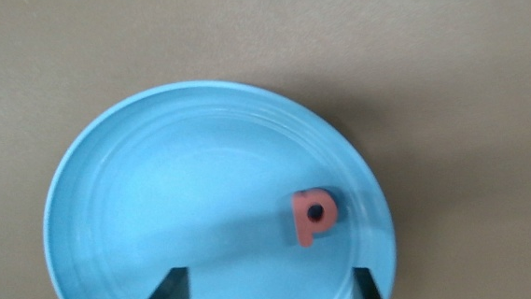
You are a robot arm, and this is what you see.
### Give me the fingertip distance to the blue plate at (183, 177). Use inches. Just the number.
3.3

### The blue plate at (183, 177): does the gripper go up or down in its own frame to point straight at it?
up

